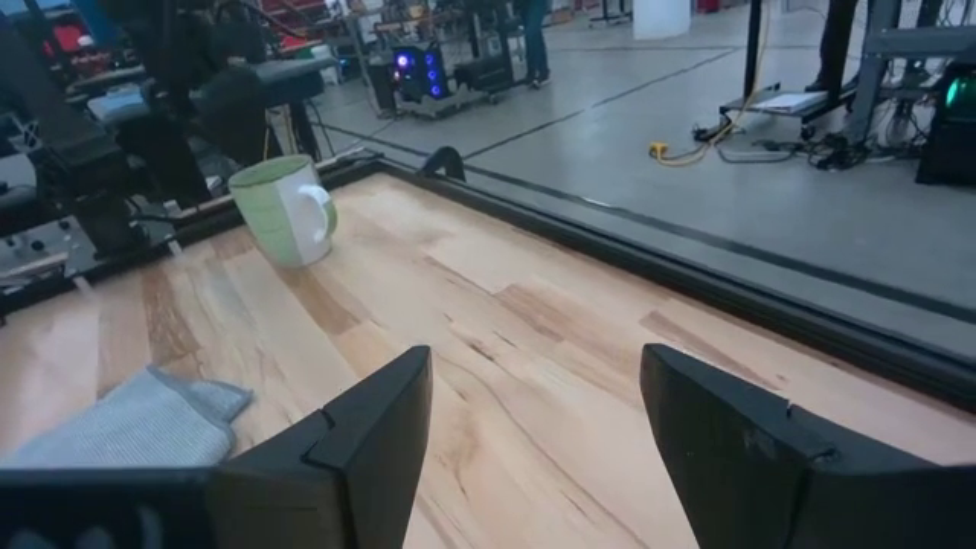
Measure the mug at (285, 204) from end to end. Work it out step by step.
True size: about 11.7 cm
Endpoints: (265, 162), (312, 261)
Size in the image = sqrt((312 - 265)^2 + (261 - 162)^2) = 110 px
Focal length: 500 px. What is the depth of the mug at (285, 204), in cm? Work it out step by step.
Distance from the camera = focal length * true size / size in the image = 500 * 11.7 / 110 = 53.2 cm
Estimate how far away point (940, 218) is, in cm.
189.6
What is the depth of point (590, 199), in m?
2.65
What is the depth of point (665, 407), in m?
0.09
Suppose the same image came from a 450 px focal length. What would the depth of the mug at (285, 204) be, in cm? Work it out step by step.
Distance from the camera = focal length * true size / size in the image = 450 * 11.7 / 110 = 47.9 cm
